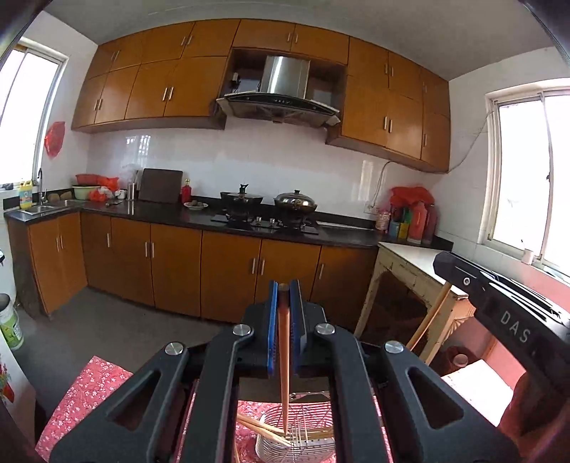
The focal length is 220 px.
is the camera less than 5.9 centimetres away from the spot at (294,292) Nope.
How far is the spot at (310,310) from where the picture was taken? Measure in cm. Roughly 9.5 centimetres.
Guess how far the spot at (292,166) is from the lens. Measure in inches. Roughly 71.5 inches.
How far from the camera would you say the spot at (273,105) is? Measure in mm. Roughly 1305 millimetres.
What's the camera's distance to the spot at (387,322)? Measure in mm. Roughly 1122 millimetres.
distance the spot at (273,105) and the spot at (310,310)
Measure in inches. Roughly 59.1 inches.
